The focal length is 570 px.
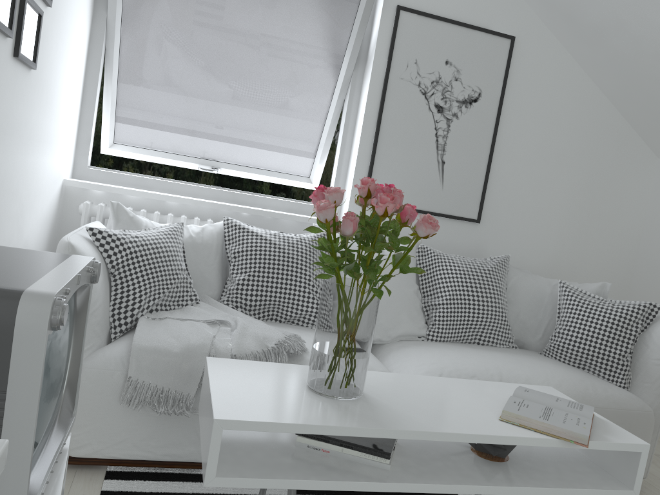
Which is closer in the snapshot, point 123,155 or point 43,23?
point 43,23

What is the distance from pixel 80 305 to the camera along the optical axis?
1.14 meters

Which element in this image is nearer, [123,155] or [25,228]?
[25,228]

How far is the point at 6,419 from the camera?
76 cm

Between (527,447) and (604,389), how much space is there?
89 cm

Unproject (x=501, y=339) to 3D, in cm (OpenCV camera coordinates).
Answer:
(83, 44, 276)

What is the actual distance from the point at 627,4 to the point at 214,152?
2290 mm

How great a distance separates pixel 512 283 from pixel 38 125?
2.27m

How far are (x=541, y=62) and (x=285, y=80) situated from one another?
1478 millimetres

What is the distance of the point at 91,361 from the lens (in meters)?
1.89

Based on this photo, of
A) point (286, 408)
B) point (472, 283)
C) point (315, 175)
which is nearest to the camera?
point (286, 408)

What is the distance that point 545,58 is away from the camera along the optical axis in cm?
331

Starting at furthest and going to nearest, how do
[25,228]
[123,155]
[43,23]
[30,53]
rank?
[123,155]
[25,228]
[43,23]
[30,53]

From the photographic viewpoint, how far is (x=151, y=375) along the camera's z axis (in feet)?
6.19

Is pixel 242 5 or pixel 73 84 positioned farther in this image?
pixel 242 5

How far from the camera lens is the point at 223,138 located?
11.0ft

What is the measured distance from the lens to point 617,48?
303 centimetres

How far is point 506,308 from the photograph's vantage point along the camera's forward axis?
282 cm

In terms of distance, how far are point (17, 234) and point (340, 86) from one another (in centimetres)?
187

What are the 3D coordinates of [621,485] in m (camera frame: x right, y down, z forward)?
(0.83, 0.67, 1.62)

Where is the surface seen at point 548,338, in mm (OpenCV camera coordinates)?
(1090, 452, 2856)

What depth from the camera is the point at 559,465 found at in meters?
1.69

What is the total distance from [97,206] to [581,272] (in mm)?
2816
